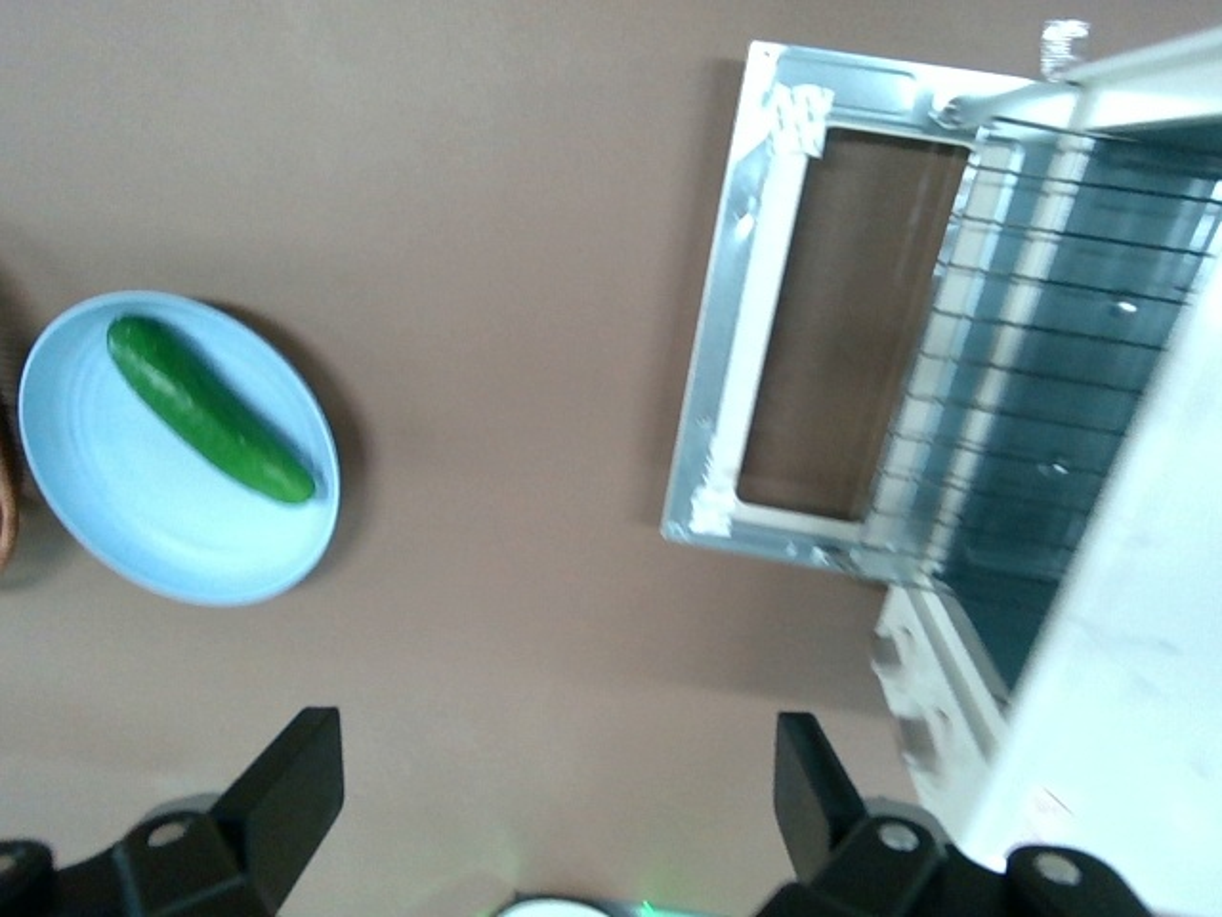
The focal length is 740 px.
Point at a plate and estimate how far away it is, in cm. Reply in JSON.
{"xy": [155, 511], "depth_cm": 54.0}
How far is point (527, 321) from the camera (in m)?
0.473
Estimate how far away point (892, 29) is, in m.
0.400
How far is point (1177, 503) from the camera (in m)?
0.265
